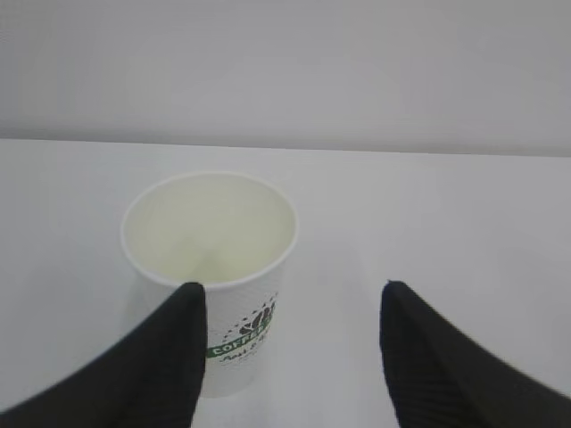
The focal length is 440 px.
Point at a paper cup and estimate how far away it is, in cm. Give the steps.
Position in the image: (219, 231)
Edges: (175, 177), (266, 333)
Size in pixels = √((266 - 175)² + (333 - 177)²) = 181 px
True size ≈ 10.0 cm
Depth = focal length × true size / size in pixels = 440 × 10.0 / 181 = 24.3 cm
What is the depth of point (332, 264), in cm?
35.8
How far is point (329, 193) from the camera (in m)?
0.44
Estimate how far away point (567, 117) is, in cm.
52.6
